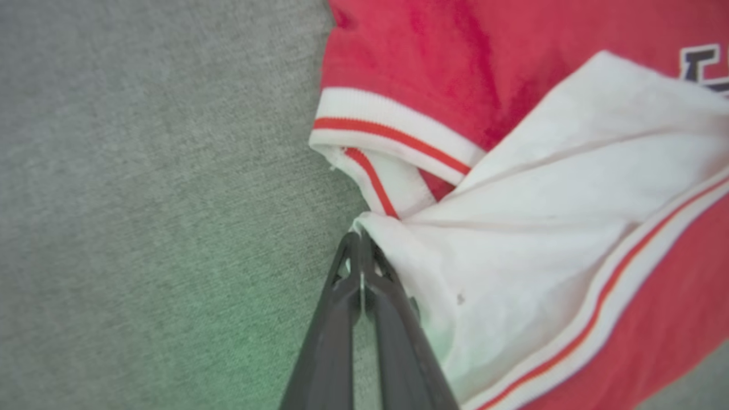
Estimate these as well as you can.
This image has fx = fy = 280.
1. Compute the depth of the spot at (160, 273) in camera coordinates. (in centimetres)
Depth: 11.4cm.
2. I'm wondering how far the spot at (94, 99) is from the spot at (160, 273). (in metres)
The distance is about 0.075m.
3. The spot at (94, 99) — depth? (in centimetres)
Looks like 10.8cm.
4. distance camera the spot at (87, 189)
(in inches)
4.3in.
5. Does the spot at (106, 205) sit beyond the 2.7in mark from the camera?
Yes
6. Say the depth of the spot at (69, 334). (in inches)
Somewhere near 4.4in.
